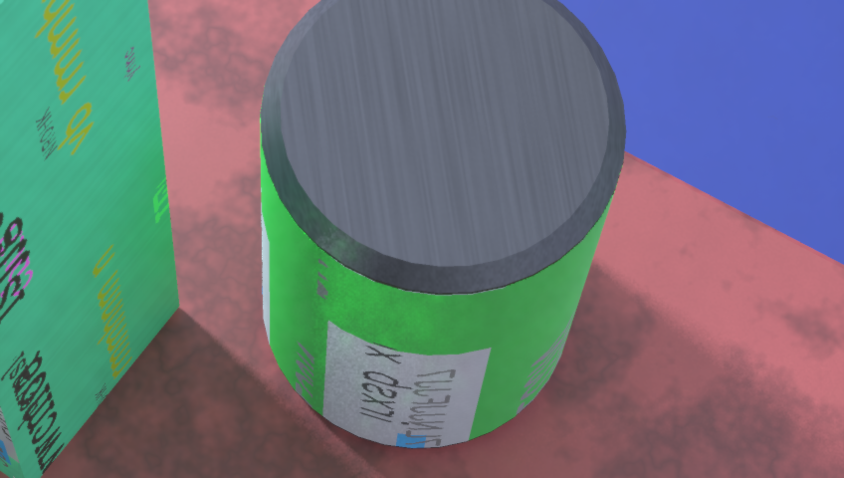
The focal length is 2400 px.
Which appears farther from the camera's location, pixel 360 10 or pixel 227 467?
pixel 227 467

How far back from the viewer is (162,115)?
59.8 cm

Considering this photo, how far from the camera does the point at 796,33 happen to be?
1.515 m

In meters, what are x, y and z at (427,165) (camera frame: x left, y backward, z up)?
(-0.001, -0.476, 0.014)

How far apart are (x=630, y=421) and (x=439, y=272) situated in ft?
0.398

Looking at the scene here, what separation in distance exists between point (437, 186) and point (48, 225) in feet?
0.251

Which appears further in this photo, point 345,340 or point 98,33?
point 345,340

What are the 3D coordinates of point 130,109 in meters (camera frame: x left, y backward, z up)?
(0.056, -0.461, 0.025)

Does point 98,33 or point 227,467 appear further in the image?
point 227,467

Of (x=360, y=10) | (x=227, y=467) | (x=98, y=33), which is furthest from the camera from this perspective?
(x=227, y=467)

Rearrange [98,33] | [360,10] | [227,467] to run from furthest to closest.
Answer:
[227,467] → [360,10] → [98,33]

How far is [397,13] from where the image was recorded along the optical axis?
0.489 metres

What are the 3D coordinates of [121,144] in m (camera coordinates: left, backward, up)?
(0.059, -0.469, 0.018)

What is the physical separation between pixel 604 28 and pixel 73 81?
110.2 cm

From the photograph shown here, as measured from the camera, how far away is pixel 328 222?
47.1 cm

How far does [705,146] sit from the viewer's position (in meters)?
1.481

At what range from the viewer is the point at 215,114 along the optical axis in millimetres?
599

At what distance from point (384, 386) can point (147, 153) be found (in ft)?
0.260

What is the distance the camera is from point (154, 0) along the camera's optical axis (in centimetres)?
61.0

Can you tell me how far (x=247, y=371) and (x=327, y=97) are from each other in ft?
0.371

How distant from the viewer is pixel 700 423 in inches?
22.65

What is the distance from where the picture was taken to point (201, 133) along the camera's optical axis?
59.7cm
